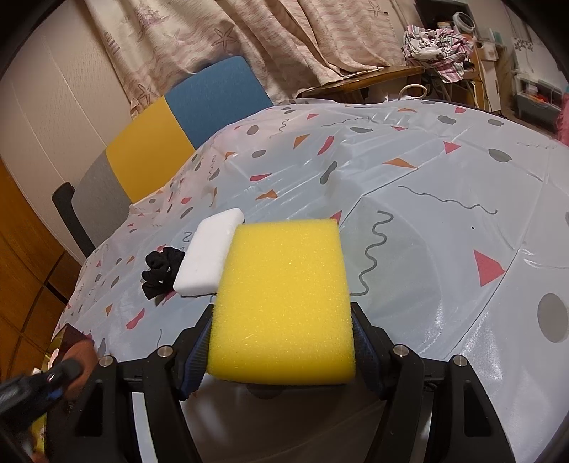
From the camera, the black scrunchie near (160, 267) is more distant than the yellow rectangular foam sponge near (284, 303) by 9.8 centimetres.
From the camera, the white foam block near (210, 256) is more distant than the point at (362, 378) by 10.3 centimetres.
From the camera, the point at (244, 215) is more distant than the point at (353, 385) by 16.2 centimetres.
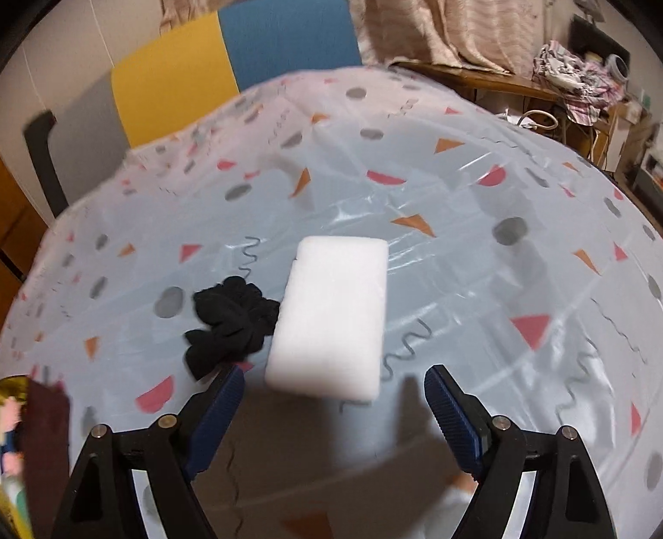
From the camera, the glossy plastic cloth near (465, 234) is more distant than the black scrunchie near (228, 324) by 6.0 centimetres.
